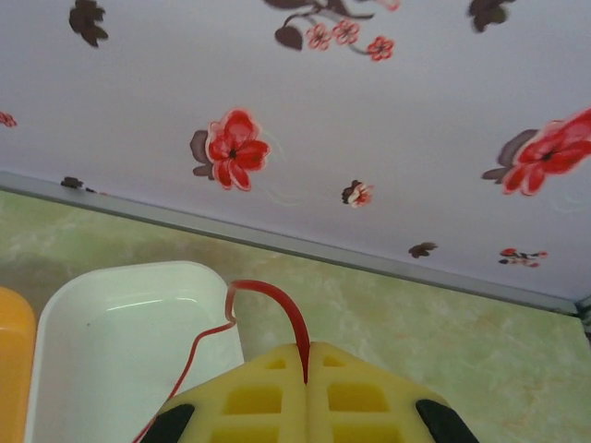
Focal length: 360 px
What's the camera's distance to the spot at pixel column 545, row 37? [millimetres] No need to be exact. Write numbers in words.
Two hundred eighty-three millimetres
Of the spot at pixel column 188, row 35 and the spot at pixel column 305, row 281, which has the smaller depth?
The spot at pixel column 188, row 35
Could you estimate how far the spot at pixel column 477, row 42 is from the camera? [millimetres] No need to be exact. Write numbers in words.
Two hundred ninety-one millimetres
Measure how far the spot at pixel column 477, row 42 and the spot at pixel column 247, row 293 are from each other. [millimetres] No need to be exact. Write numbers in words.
Three hundred forty-two millimetres
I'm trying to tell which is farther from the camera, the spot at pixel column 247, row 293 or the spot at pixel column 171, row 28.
The spot at pixel column 247, row 293
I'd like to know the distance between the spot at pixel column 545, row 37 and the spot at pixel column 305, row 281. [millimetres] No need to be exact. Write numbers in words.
Three hundred forty-one millimetres
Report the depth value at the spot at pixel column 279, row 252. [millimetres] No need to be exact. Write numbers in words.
Four hundred seventy-six millimetres
